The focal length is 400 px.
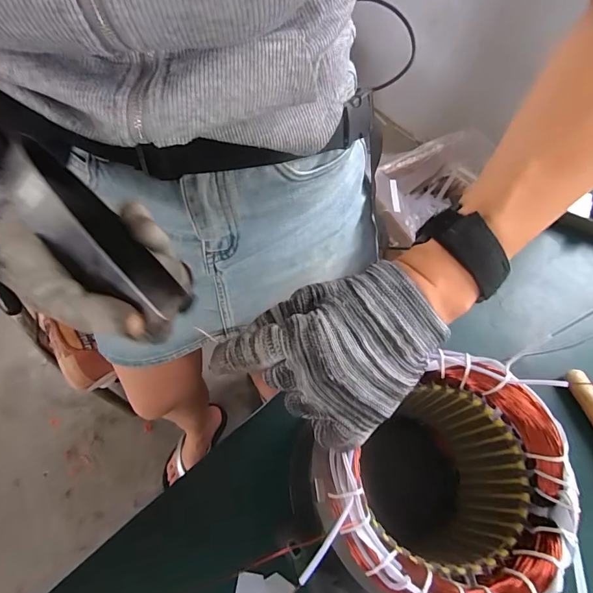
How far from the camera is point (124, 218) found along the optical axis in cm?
24.1

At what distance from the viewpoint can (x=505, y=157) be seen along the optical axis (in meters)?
0.234

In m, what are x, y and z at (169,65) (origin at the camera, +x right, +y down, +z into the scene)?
(-0.074, -0.135, 0.231)

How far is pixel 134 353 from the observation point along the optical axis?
533mm

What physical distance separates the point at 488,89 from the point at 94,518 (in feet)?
4.874

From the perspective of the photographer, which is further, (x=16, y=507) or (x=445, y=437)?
(x=16, y=507)

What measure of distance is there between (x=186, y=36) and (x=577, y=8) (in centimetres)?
112.1

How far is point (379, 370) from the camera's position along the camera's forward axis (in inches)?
8.67

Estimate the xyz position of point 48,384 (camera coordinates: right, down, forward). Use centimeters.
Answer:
(-68.1, 23.9, 110.8)

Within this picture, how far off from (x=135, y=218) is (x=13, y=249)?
0.220ft

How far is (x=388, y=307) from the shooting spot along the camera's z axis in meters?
0.228

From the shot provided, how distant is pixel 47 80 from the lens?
0.224 m

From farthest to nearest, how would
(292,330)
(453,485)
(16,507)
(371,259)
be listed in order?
(16,507)
(371,259)
(453,485)
(292,330)

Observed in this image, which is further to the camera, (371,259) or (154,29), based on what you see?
(371,259)

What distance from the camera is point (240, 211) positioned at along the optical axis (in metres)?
0.344

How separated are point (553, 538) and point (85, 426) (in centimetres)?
112.1

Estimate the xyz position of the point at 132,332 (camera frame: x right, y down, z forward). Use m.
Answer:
(-0.092, 0.020, 0.226)

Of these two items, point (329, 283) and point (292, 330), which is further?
point (329, 283)

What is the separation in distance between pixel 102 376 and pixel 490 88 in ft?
3.789

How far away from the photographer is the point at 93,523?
980 millimetres

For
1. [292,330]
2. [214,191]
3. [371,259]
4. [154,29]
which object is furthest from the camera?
[371,259]

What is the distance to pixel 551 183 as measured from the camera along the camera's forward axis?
22.4cm

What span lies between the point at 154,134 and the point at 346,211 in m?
0.243
